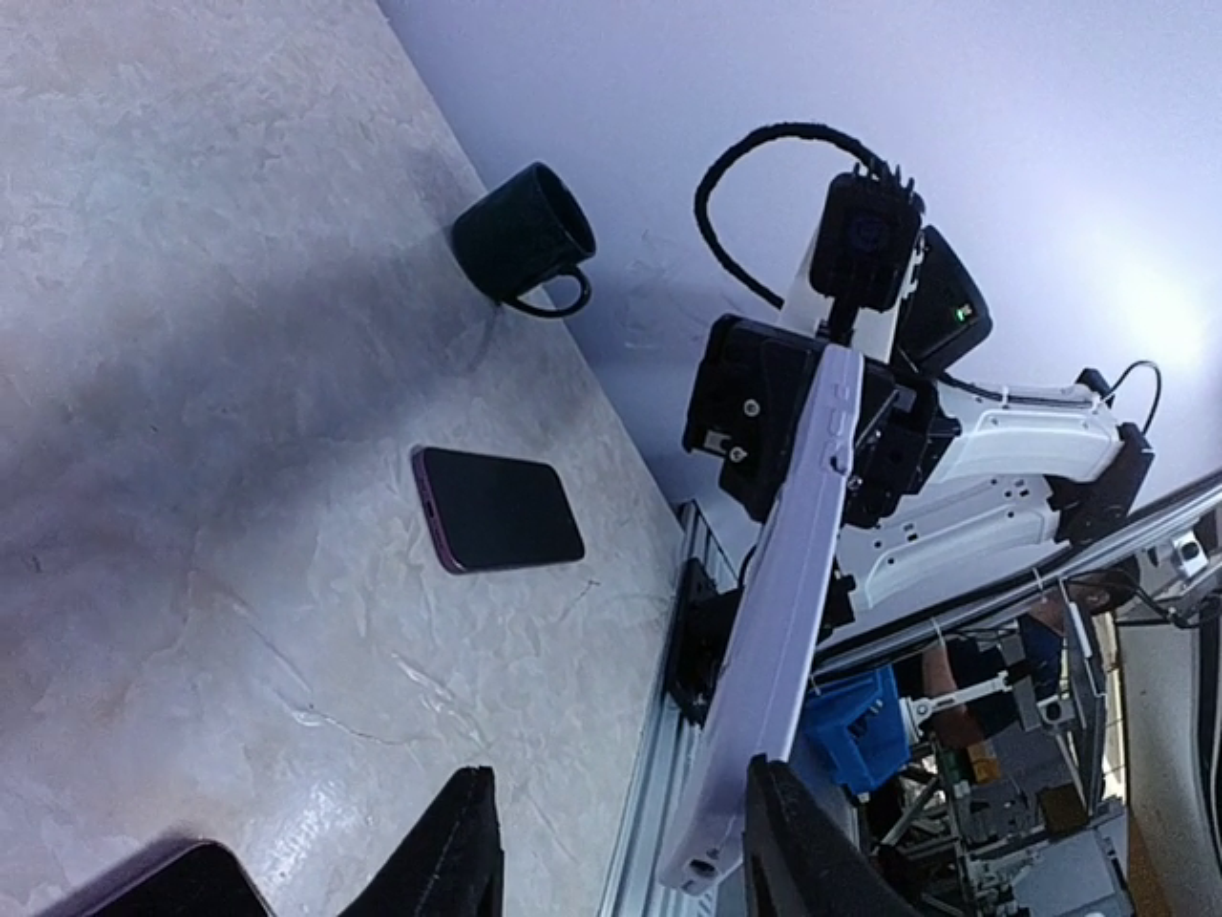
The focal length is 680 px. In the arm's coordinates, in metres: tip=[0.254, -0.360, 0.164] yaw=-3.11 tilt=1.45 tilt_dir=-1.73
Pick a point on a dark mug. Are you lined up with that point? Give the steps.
Dark mug: pixel (527, 234)
Spot straight below the gripper: (186, 857)
Offset right in the image ≈ 0.028 m
Offset up in the image ≈ 0.438 m
Image right, in the arm's axes = (cos(yaw), sin(yaw)) = (cos(-3.11), sin(-3.11)) = (-1.000, -0.032)
Image up, in the arm's axes = (-sin(yaw), cos(yaw)) = (0.032, -1.000)
Move = offset right * image right + offset up * image up = 0.028 * (-1.000, -0.032) + 0.438 * (0.032, -1.000) = (-0.014, -0.439) m
Target = tip + move = (0.254, -0.360) + (-0.014, -0.439) = (0.240, -0.799) m
Distance to move = sqrt((-0.014)^2 + (-0.439)^2) = 0.439 m
Lined up (within 0.02 m)? 0.439 >= 0.02, so no
